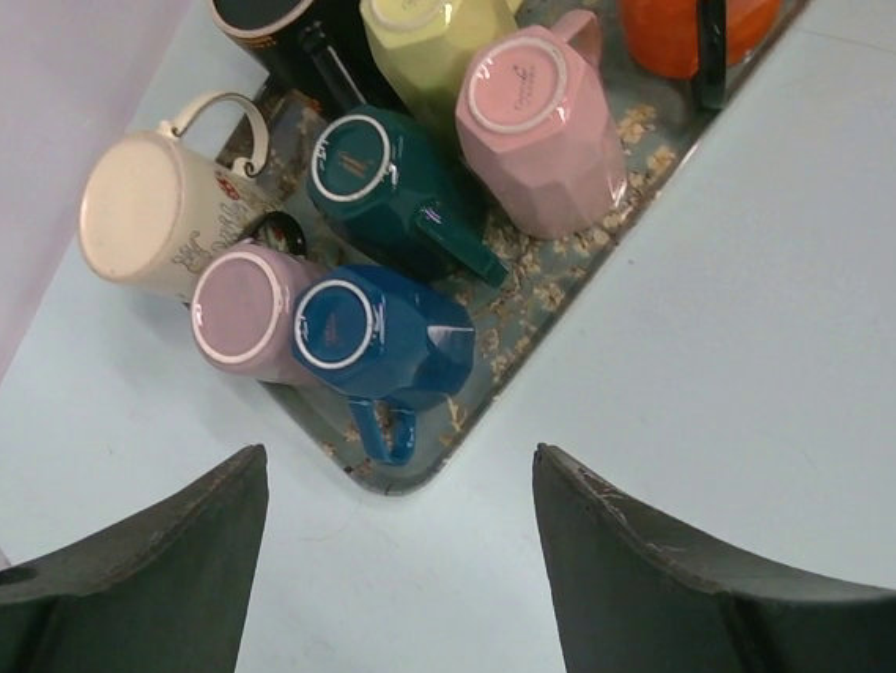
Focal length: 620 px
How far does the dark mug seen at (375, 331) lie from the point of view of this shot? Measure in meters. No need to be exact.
0.31 meters

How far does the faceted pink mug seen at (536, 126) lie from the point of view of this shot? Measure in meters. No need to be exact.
0.29 meters

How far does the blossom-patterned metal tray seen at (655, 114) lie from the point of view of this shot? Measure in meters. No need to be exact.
0.37 meters

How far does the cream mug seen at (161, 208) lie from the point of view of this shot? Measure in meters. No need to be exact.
0.38 meters

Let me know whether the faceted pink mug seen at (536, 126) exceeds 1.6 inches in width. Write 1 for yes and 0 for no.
1

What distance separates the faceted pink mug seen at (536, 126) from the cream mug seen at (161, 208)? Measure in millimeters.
236 millimeters

